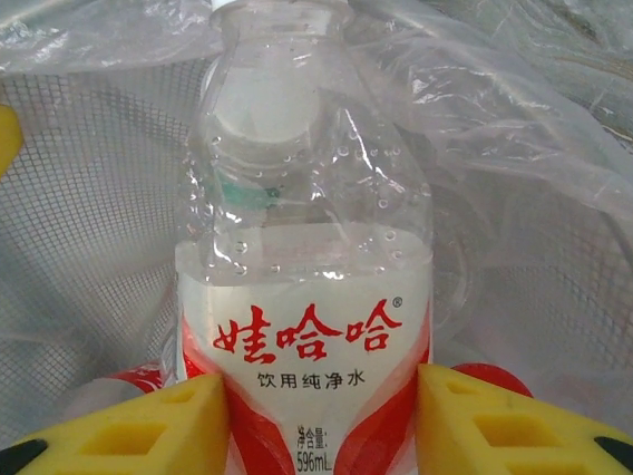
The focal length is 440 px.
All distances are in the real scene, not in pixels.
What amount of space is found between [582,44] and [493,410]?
0.411 m

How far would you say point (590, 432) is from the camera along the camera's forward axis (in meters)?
0.066

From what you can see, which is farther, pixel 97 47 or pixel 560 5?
pixel 560 5

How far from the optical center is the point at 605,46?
0.367m

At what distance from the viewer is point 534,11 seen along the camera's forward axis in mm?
385

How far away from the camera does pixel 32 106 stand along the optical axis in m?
0.147

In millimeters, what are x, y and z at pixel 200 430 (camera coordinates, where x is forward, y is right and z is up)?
(74, -20, -33)

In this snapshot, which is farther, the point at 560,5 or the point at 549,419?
the point at 560,5

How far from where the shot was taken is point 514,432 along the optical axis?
0.073 metres

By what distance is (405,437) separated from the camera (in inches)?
3.53

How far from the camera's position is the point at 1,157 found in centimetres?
14.2

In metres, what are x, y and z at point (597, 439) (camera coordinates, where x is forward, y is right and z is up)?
(0.063, 0.041, -0.029)

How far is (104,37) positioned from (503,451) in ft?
0.471

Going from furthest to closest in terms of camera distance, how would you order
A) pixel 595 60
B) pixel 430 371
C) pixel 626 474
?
pixel 595 60, pixel 430 371, pixel 626 474

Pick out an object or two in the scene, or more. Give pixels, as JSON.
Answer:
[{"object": "clear bottle", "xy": [302, 272]}]

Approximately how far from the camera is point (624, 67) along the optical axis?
360 mm
